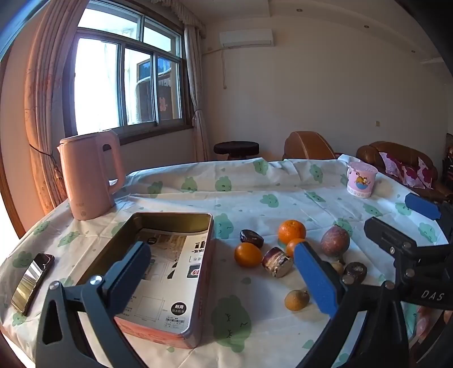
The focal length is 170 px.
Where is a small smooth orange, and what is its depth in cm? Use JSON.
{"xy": [247, 256], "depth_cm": 21.8}
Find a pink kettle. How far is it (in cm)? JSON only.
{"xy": [90, 190], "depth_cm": 34.3}
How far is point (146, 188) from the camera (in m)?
0.449
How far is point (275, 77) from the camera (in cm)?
198.8
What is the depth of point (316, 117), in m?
2.054
